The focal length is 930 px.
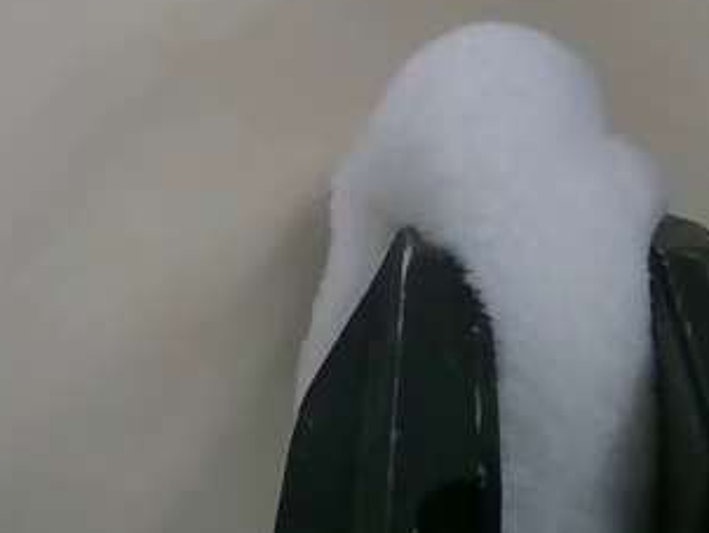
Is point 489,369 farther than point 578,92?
No

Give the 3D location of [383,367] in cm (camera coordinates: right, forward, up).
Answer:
(0.2, 6.8, -0.7)

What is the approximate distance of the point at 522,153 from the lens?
0.081 meters

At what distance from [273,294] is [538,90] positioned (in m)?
0.055

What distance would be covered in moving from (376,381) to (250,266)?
0.066 m

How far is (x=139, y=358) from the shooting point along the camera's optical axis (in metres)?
0.132

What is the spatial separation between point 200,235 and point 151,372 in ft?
0.065

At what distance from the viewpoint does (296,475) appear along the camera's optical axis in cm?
6.7

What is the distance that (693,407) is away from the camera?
0.212ft

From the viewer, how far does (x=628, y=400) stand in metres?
0.072

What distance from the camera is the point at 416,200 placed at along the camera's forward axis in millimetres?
85

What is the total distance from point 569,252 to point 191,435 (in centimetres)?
6.6

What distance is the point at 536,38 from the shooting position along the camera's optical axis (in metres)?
0.092

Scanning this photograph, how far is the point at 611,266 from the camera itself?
7.5 cm

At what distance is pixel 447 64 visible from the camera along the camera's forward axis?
0.291 ft

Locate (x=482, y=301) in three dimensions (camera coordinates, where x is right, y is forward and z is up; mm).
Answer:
(10, 74, -3)

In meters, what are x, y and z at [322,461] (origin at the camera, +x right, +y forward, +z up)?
(-0.002, 0.066, -0.013)

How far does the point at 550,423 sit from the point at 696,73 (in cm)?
7.2

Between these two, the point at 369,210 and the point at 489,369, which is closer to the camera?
the point at 489,369
